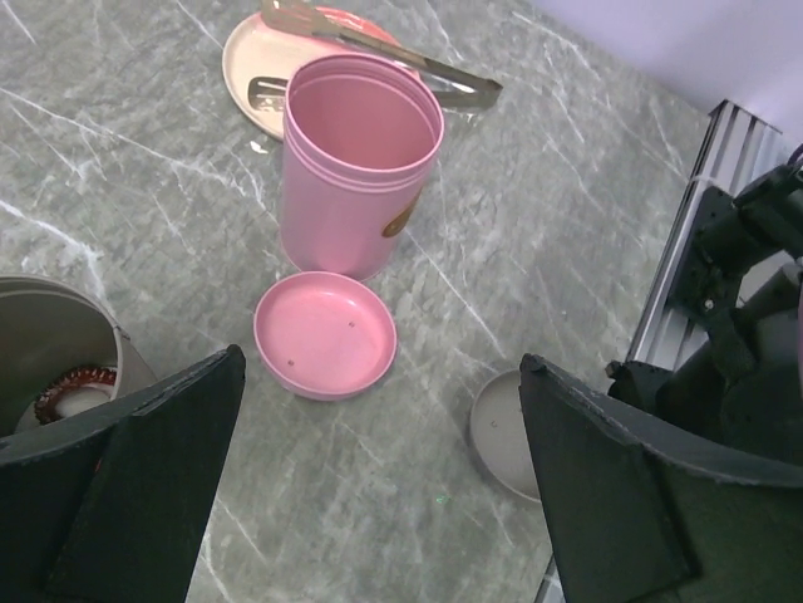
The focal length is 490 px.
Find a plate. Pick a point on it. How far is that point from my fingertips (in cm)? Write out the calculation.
Where the fingertips would meet: at (380, 363), depth ≈ 14.9 cm
Plate: at (324, 332), depth ≈ 40.8 cm
Ahead = object depth - fingertip depth = 40.8 - 14.9 = 25.9 cm
Right of the fingertips ≈ -5.7 cm
Down from the fingertips ≈ 0.5 cm
Total distance = sqrt(ahead^2 + right^2 + down^2) = sqrt(25.9^2 + (-5.7)^2 + 0.5^2) = 26.5 cm
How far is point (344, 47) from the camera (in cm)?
54.7
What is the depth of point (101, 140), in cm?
44.0
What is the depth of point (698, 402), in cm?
27.0
